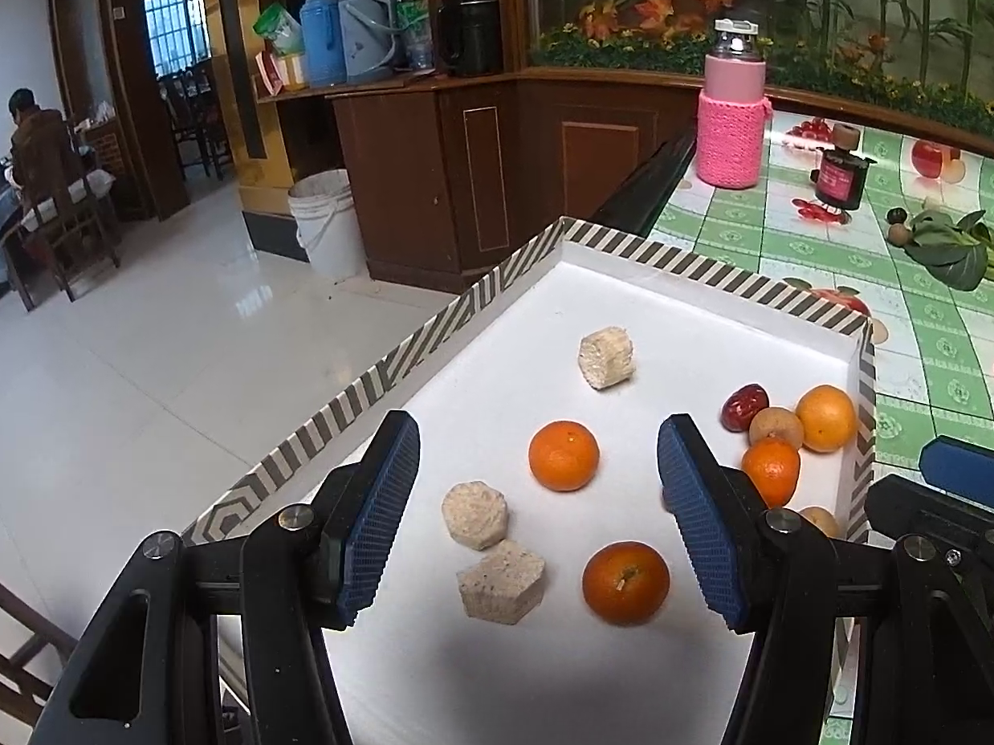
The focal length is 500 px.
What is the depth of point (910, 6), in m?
0.89
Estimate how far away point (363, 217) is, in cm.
169.1
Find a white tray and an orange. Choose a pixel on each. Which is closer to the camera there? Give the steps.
White tray: pixel (563, 717), depth ≈ 12.9 cm
Orange: pixel (563, 449), depth ≈ 20.4 cm
Depths: 12.9 < 20.4
Answer: white tray
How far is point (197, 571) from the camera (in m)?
0.06
